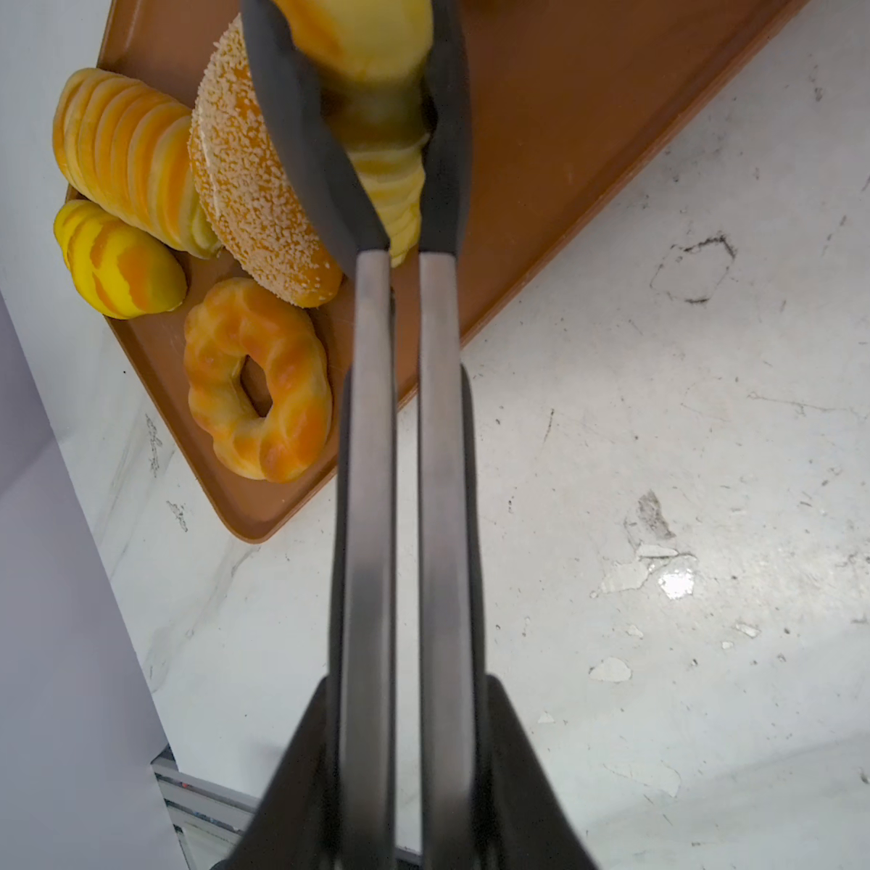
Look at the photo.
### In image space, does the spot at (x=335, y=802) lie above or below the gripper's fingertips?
Below.

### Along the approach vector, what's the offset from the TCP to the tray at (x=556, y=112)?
14cm.

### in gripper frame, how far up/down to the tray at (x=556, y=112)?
Up 10cm.

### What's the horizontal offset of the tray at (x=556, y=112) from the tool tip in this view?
Right 5cm.

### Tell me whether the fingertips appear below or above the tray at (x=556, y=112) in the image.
Below.

